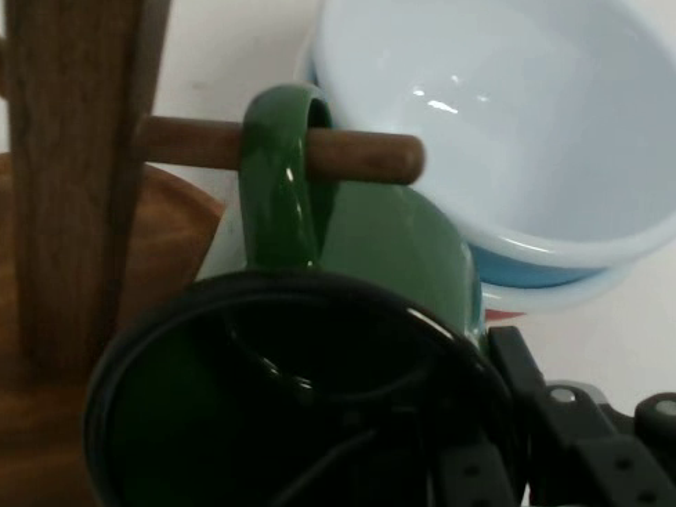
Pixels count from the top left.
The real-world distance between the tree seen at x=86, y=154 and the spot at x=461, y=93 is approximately 222 mm.
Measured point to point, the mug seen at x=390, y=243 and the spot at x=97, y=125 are 62 mm apart.
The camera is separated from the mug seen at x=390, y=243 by 169 mm.
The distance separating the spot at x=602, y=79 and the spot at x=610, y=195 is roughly 54 mm.
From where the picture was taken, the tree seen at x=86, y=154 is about 144 mm away.
